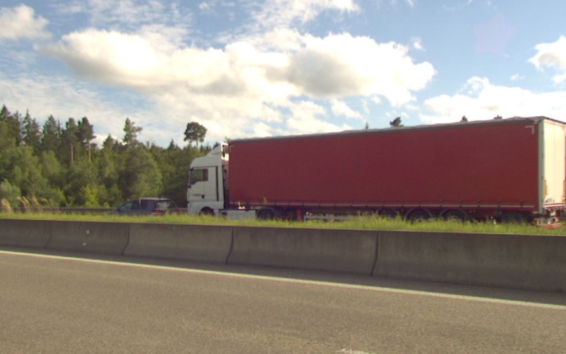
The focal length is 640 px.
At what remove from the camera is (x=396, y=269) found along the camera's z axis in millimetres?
11027

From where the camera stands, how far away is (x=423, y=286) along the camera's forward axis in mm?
10042

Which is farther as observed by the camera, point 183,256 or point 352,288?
point 183,256

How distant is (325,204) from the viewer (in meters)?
25.6

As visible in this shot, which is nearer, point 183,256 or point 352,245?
point 352,245

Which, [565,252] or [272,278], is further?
[272,278]

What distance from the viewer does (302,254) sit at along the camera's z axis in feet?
40.3

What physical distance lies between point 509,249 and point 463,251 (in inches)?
28.4

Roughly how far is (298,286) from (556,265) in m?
3.84

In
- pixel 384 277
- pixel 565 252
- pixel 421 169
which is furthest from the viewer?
pixel 421 169

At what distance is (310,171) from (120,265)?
537 inches

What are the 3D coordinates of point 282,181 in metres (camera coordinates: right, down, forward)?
(-0.05, 0.19, 26.99)

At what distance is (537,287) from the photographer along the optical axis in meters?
9.52

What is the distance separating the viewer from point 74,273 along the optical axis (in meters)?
12.2

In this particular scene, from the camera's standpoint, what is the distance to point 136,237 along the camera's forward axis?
15.4 metres

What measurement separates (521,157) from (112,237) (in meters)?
13.2

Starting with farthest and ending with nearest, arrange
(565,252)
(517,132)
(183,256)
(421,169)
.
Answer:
(421,169) > (517,132) > (183,256) > (565,252)

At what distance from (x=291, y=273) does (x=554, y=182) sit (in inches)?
477

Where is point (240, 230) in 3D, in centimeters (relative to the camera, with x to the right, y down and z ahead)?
(-92, 110, 1339)

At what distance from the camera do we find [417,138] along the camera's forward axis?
23.3 metres

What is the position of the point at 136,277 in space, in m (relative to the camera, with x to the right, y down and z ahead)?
(-2.67, 1.79, 11.42)

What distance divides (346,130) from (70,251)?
1242 cm

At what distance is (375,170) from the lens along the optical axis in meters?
24.3
